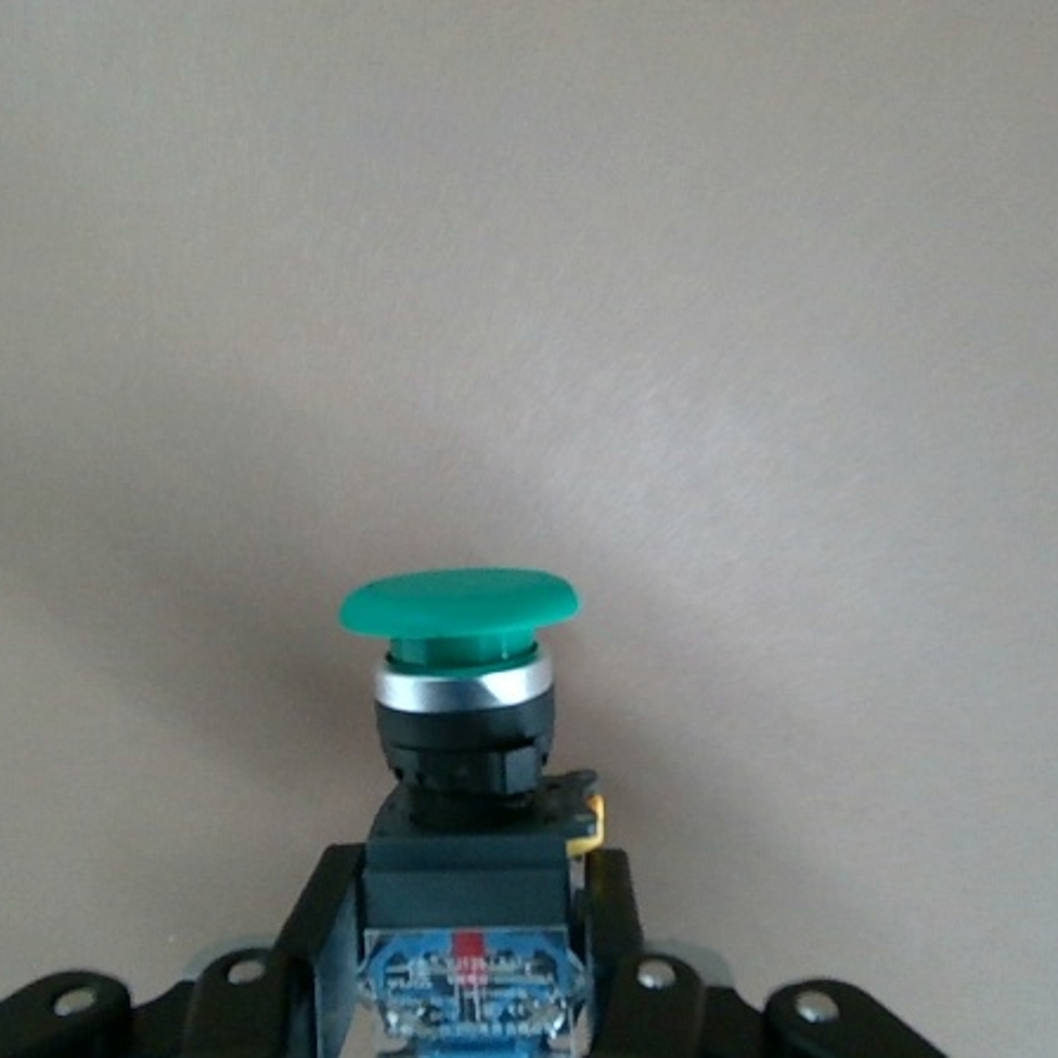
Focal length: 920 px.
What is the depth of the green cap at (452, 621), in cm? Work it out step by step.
Real size ≈ 3.4 cm
Edge pixels: (342, 621), (559, 621)
Size in the image = 559 - 342 = 217 px
Depth = focal length * real size / size in the image = 920 * 3.4 / 217 = 14.4 cm
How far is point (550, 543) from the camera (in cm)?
21.1
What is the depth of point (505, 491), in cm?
21.1
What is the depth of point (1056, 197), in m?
0.206
